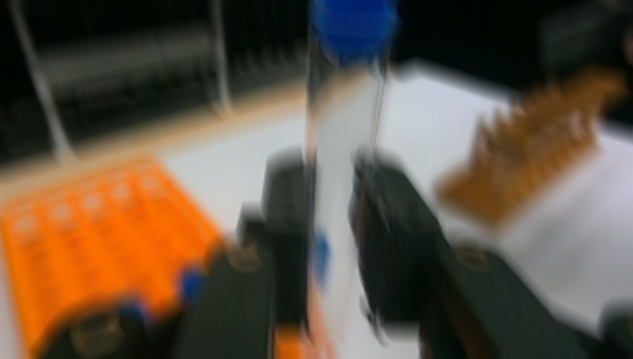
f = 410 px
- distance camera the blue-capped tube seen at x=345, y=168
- 7.4cm
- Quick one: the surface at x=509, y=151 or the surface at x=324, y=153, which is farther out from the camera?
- the surface at x=509, y=151
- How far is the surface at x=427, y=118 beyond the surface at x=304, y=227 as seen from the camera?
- 48.1cm
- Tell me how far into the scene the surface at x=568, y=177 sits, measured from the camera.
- 45.0cm
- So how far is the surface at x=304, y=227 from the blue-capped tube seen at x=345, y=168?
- 1.4cm
